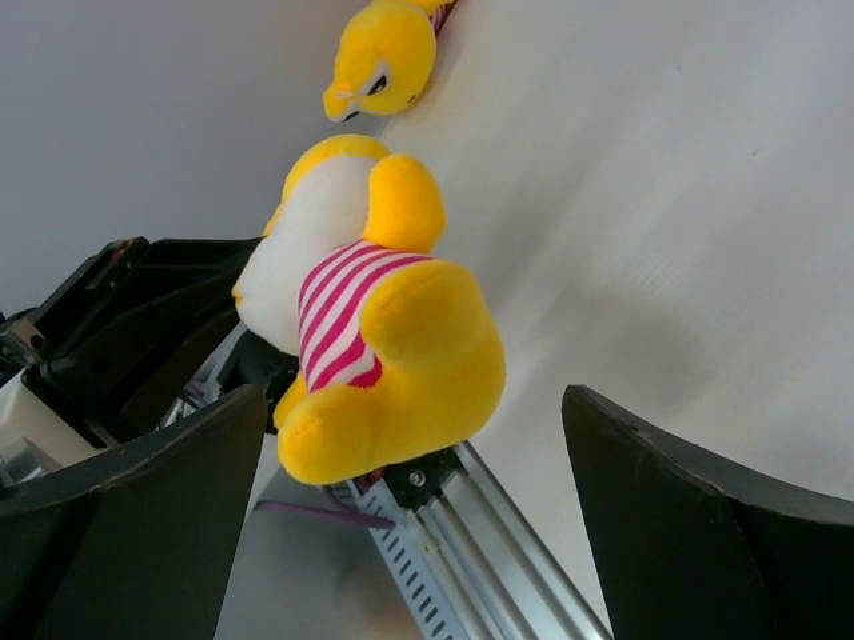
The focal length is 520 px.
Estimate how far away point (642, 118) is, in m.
0.36
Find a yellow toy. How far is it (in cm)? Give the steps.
Pixel: (387, 50)
Opposite edges: (339, 44), (429, 72)
Apparent size = √((429 − 339)² + (72 − 44)²) = 94 px
Actual size ≈ 8.7 cm
Depth = focal length × actual size ÷ apparent size = 520 × 8.7 ÷ 94 = 48.1 cm
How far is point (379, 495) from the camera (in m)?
0.46
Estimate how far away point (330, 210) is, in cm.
22.7
